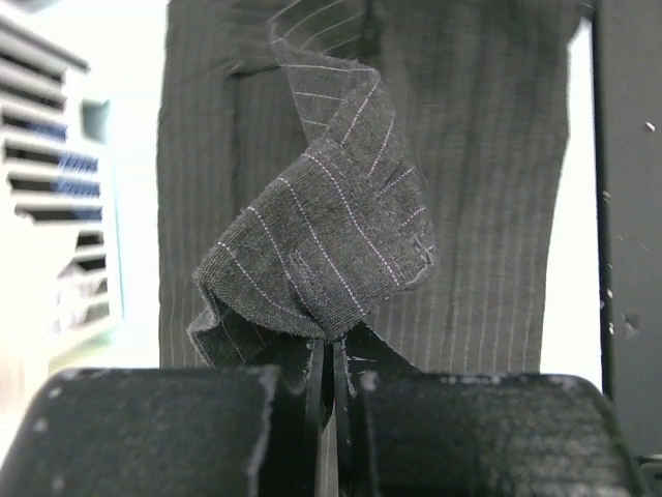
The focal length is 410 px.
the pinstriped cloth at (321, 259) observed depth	0.104 m
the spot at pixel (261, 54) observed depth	0.351 m
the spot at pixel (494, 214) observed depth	0.328 m
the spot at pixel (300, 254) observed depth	0.103 m
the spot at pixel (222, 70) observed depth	0.355 m
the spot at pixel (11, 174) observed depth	0.282 m
